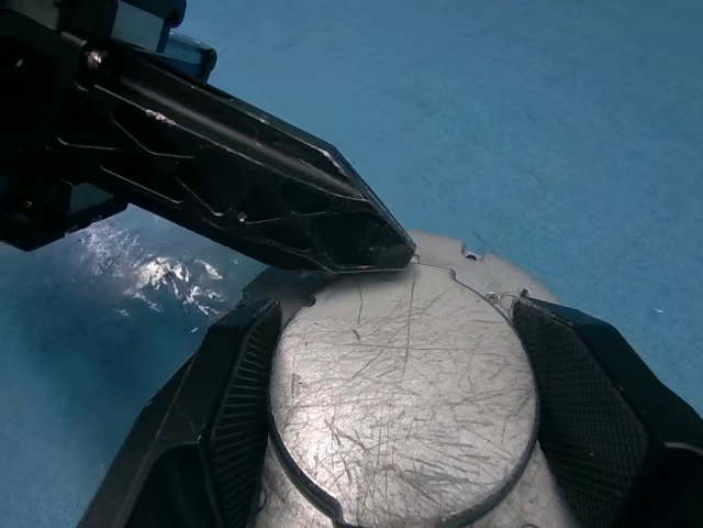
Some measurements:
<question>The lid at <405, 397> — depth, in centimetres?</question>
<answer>8.5</answer>
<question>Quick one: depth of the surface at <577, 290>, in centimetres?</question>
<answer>15.4</answer>
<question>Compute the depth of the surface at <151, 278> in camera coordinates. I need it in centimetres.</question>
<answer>16.1</answer>
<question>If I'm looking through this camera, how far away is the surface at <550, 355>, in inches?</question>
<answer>3.3</answer>
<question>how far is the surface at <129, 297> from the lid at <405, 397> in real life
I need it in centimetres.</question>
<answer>11.7</answer>
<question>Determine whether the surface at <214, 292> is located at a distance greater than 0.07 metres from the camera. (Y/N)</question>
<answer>Y.</answer>
